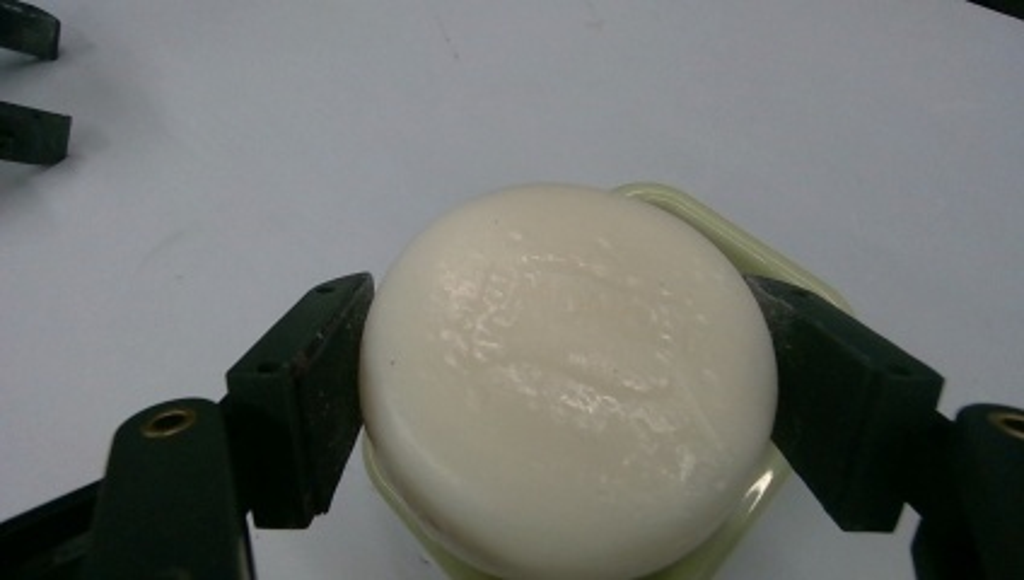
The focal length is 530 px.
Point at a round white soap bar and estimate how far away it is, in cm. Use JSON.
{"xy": [566, 380], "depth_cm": 7.4}
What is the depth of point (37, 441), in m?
0.166
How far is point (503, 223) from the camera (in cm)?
8.7
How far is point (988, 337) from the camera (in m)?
0.168
